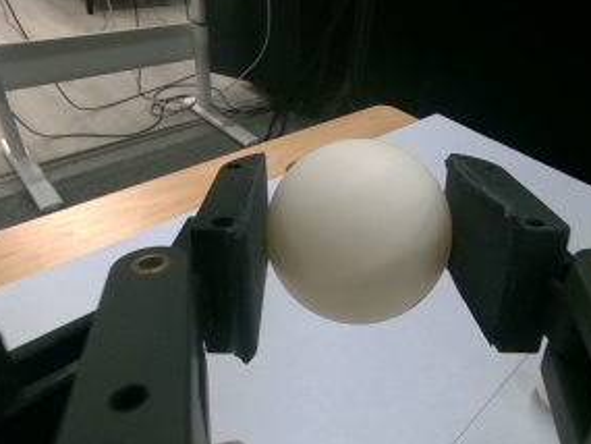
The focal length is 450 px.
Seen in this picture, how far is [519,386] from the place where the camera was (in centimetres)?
30.6

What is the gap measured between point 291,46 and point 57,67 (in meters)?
0.90

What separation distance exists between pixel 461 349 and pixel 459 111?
1299 millimetres

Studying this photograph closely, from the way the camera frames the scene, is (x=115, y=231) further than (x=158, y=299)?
Yes

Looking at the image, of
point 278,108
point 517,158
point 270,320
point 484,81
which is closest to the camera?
point 270,320

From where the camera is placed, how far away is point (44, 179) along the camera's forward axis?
161.5cm

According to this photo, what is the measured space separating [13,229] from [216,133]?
171.5cm

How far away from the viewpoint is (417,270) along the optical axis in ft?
0.32

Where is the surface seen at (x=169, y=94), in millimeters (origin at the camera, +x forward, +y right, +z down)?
(2396, -651, -661)

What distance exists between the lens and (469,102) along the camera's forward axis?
55.87 inches

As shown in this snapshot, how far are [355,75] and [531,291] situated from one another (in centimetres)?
168.7

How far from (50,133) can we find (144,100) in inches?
19.65

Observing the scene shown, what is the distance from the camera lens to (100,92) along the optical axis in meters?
2.36

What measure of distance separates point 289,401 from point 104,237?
256 mm

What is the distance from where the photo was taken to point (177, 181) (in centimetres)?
53.1

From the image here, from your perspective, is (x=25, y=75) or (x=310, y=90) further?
(x=310, y=90)

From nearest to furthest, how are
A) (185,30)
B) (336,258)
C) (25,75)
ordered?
(336,258) → (25,75) → (185,30)

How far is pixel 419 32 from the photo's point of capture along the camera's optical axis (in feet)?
5.00

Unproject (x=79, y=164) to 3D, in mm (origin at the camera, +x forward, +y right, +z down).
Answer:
(1808, -833, -221)

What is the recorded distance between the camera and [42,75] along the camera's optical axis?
5.420 feet

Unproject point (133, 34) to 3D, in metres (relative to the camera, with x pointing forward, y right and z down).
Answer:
(1.813, -0.628, -0.733)

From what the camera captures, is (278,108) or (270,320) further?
(278,108)

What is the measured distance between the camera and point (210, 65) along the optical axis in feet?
7.17
